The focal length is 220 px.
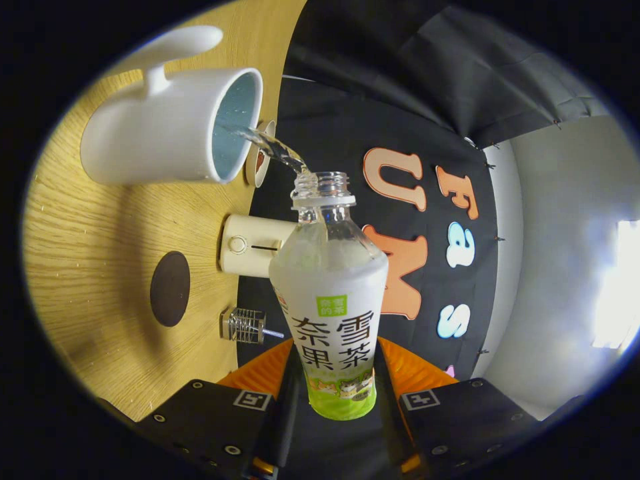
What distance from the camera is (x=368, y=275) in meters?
0.084

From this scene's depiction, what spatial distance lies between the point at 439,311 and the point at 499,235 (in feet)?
2.938

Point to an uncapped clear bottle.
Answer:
(332,293)

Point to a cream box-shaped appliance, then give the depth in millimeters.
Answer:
(249, 245), 360 millimeters

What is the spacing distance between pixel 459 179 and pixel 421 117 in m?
0.470

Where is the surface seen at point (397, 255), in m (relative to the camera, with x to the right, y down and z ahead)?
(0.274, 0.060, 0.745)

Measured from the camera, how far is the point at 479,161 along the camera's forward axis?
112.9 centimetres

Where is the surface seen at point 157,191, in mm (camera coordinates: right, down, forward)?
(-138, -48, 142)

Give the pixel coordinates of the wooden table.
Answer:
[99, 234]

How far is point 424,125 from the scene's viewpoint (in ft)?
3.168

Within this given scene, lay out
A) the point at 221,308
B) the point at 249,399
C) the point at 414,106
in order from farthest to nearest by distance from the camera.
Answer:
the point at 414,106 > the point at 221,308 > the point at 249,399

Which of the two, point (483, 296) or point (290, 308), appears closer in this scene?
point (290, 308)

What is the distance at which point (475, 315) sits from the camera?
888 mm

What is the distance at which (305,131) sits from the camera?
76.4 centimetres

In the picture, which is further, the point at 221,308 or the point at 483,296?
the point at 483,296

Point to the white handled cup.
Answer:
(167, 131)

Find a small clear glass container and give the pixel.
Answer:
(245, 325)

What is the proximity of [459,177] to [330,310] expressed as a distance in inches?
49.43

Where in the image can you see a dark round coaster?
[170,289]

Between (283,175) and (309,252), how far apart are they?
683 millimetres

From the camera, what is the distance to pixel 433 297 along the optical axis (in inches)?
30.96

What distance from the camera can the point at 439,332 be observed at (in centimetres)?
78.0

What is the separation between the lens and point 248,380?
0.274ft
